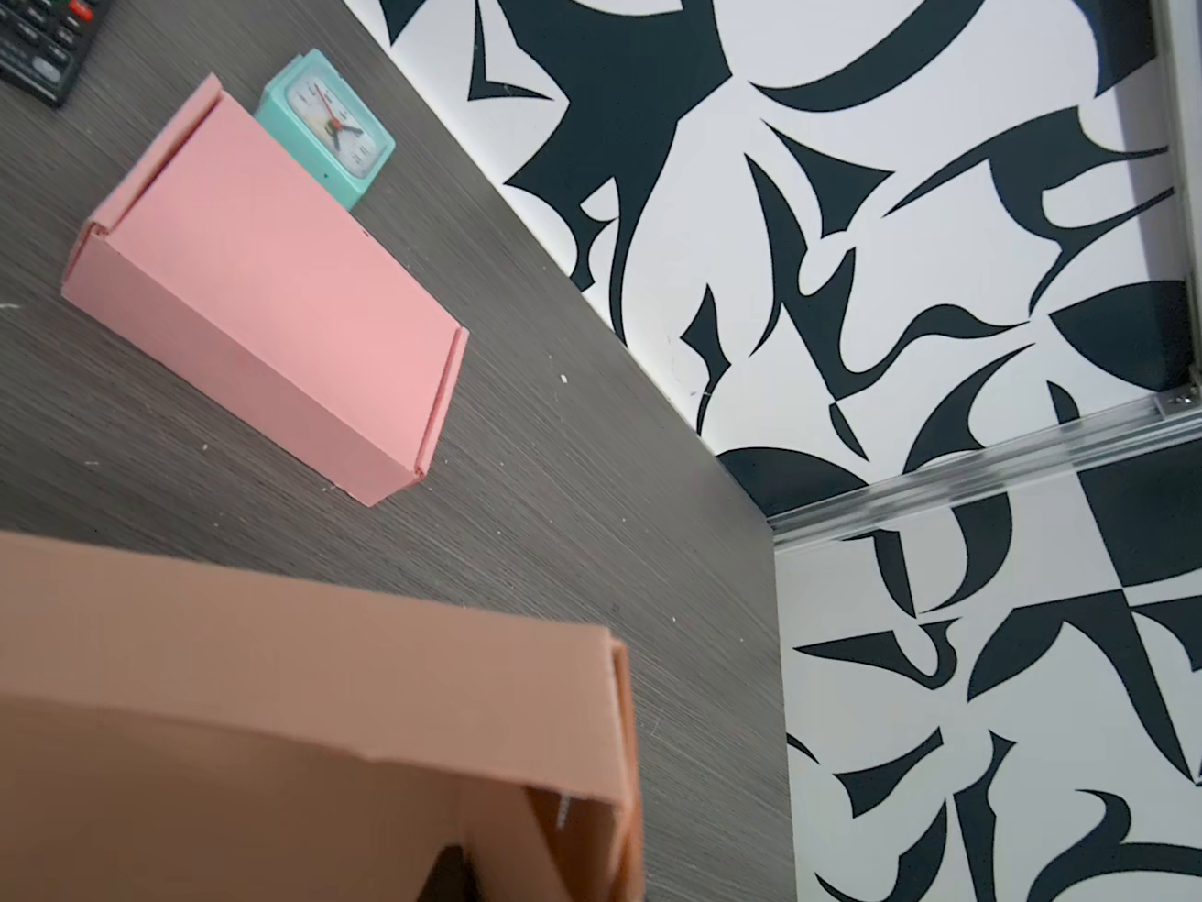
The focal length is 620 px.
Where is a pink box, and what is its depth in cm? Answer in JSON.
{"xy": [227, 268], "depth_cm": 24.8}
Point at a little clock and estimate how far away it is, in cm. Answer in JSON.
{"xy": [312, 111], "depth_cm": 32.5}
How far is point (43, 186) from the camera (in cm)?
24.3
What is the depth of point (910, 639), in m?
0.659
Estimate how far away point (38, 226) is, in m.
0.239
